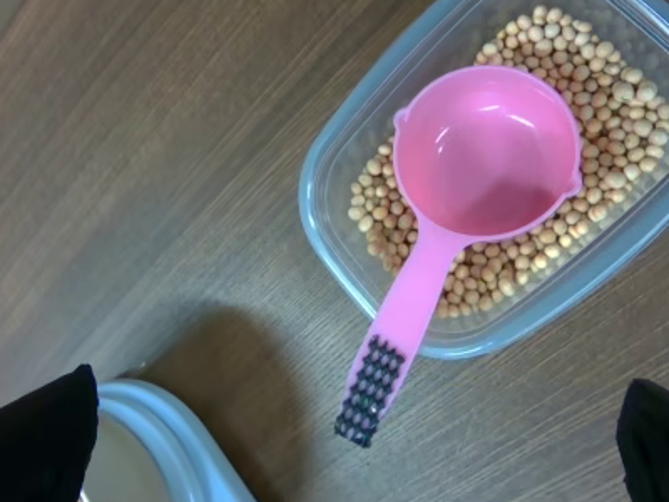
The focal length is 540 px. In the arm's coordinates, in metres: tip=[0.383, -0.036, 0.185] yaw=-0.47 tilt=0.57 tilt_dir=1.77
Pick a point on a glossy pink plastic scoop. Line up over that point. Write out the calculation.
Glossy pink plastic scoop: pixel (485, 129)
Where the gripper would land: (488, 290)
Offset right in the picture ≈ -0.001 m
Offset up in the picture ≈ 0.069 m
Picture right, in the arm's axes = (cos(yaw), sin(yaw)) = (cos(-0.47), sin(-0.47)) = (0.892, -0.453)
Picture up, in the arm's axes = (-sin(yaw), cos(yaw)) = (0.453, 0.892)
Move = offset right × picture right + offset up × picture up = -0.001 × (0.892, -0.453) + 0.069 × (0.453, 0.892) = (0.030, 0.062) m
Target = tip + move = (0.383, -0.036) + (0.030, 0.062) = (0.413, 0.026) m
Distance to move = √(0.030² + 0.062²) = 0.069 m
Lined up to begin with (within 0.02 m)? 0.069 ≥ 0.02, so no
